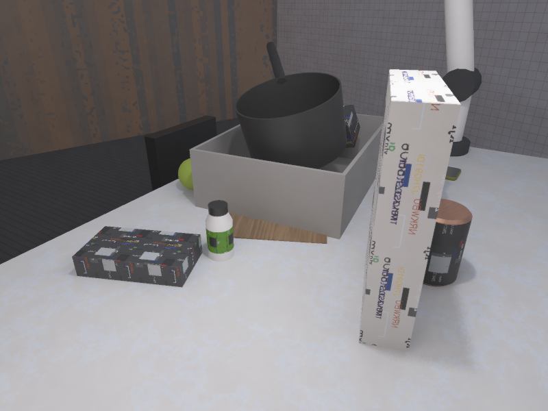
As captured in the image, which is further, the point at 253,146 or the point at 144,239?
the point at 253,146

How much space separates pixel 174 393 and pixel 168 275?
18.4 cm

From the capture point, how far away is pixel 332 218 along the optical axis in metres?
0.675

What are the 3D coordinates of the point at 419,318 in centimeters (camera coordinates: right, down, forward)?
(18.9, 14.7, 51.4)

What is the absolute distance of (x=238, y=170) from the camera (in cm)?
71.7

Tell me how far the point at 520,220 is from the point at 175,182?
71.2 centimetres

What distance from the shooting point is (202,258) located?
25.00 inches

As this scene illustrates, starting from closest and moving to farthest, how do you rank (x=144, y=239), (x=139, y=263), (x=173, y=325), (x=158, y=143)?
(x=173, y=325) < (x=139, y=263) < (x=144, y=239) < (x=158, y=143)

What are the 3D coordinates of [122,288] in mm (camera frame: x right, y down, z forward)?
(-217, 119, 569)

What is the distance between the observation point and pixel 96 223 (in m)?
0.735

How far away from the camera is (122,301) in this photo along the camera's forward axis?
54.4 centimetres

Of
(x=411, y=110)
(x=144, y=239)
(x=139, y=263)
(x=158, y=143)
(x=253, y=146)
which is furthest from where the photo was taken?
(x=158, y=143)

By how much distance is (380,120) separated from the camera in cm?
96.2

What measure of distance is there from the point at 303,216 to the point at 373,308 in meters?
0.275

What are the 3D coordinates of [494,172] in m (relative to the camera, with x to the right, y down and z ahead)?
(0.535, -0.081, 0.962)

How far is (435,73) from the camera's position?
18.76 inches

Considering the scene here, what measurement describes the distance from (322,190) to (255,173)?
0.127m

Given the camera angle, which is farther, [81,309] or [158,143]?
[158,143]

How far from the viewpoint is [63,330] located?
49.5 centimetres

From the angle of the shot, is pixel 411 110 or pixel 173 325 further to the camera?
pixel 173 325

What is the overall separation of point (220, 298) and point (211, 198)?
26.8 cm

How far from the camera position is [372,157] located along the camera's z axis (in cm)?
84.1

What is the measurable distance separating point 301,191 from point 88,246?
348 millimetres
